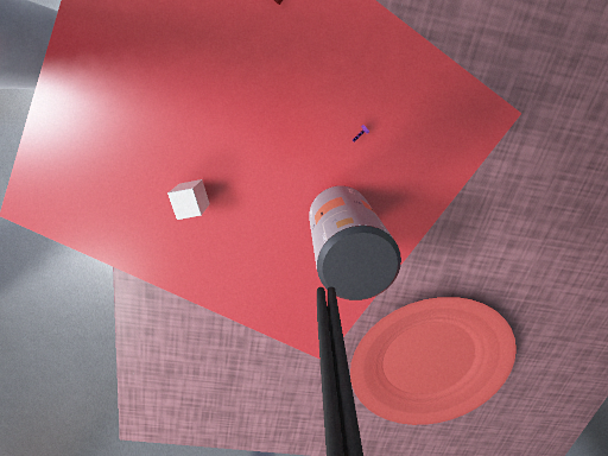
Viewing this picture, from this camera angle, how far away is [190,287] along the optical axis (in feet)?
1.291

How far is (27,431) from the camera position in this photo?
1471 mm

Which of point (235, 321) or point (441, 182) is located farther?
point (235, 321)

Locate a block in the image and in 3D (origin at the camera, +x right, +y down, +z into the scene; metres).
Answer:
(189, 200), at (-0.110, -0.027, 0.315)

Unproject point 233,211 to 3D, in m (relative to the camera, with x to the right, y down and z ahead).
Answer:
(-0.077, -0.018, 0.359)

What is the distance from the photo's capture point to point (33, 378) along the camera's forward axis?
1356 millimetres

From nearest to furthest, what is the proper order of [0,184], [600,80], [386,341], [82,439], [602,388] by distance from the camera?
[600,80] → [386,341] → [602,388] → [0,184] → [82,439]

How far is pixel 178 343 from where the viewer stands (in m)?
0.425

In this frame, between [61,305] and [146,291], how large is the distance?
1125mm

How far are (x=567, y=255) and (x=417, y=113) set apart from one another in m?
0.263

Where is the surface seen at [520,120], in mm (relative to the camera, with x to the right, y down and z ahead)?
(221, -110, 334)

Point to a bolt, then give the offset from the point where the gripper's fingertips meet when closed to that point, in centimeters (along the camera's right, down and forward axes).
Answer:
[361,133], offset (4.7, -13.0, 16.5)

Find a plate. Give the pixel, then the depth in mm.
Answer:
(432,360), 447 mm

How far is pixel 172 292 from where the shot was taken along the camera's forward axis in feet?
1.296

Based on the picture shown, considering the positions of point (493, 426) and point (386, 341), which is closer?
point (386, 341)

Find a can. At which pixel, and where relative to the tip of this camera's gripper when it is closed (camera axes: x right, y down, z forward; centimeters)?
(352, 245), offset (2.5, -2.3, 8.3)

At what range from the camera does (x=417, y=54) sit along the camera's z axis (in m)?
0.307

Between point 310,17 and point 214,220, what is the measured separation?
219mm

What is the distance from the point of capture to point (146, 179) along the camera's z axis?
34.2cm

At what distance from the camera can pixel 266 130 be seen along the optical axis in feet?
1.075

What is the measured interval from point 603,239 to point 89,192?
0.586 metres
